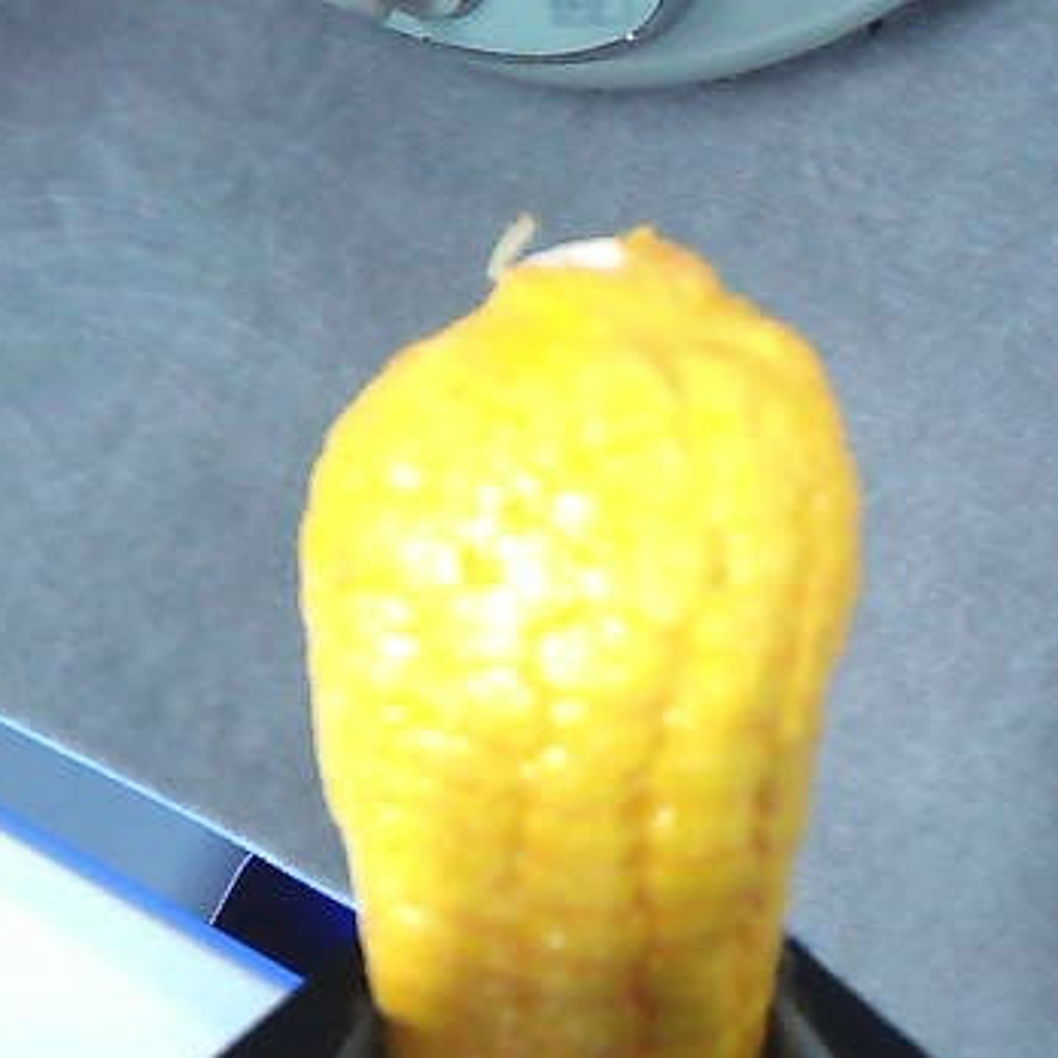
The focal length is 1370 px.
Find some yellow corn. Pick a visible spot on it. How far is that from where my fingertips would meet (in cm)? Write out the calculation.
Where the fingertips would meet: pixel (588, 965), depth: about 13.4 cm
Yellow corn: pixel (582, 764), depth: about 9.5 cm
Ahead = object depth - fingertip depth = 9.5 - 13.4 = -3.9 cm
Right of the fingertips: about 0.0 cm
Down from the fingertips: about -2.1 cm
Straight-line distance = sqrt(ahead^2 + right^2 + down^2) = sqrt((-3.9)^2 + 0.0^2 + (-2.1)^2) = 4.4 cm
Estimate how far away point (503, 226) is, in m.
0.36
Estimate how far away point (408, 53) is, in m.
0.38
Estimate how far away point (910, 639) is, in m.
0.33
